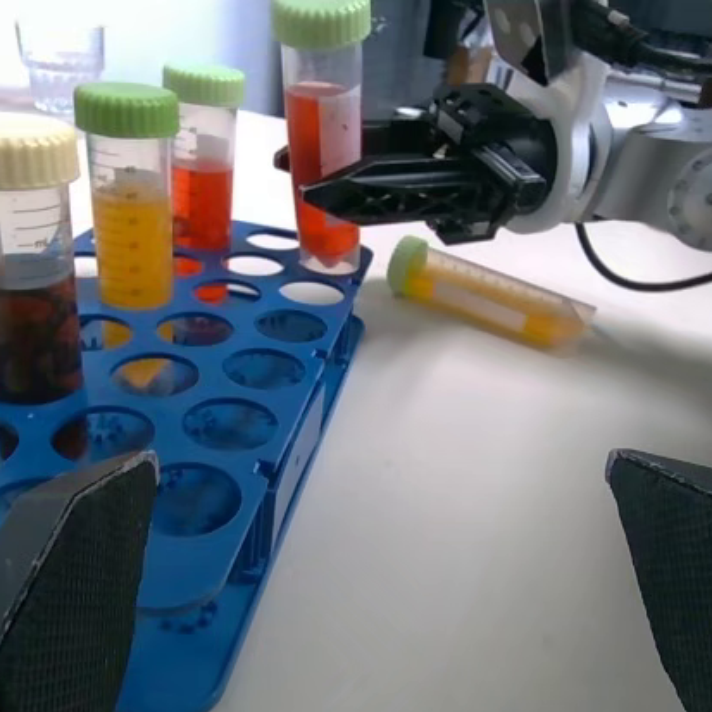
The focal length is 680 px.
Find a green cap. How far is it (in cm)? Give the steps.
Position in the image: (118, 111)
Endpoints: (74, 110), (178, 110)
Apparent size = 178 - 74 = 104 px
Actual size ~ 3.6 cm
Distance from the camera = focal length * actual size / apparent size = 680 * 3.6 / 104 = 23.5 cm
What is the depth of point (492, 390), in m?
0.336
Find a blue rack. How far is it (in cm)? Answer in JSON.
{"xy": [224, 387], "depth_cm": 22.6}
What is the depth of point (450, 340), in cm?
37.5
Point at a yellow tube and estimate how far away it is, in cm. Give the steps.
Position in the image: (516, 309)
Endpoints: (392, 260), (580, 334)
Apparent size = sqrt((580 - 392)**2 + (334 - 260)**2) = 202 px
Actual size ~ 11.6 cm
Distance from the camera = focal length * actual size / apparent size = 680 * 11.6 / 202 = 39.0 cm
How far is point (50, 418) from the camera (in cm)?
20.3
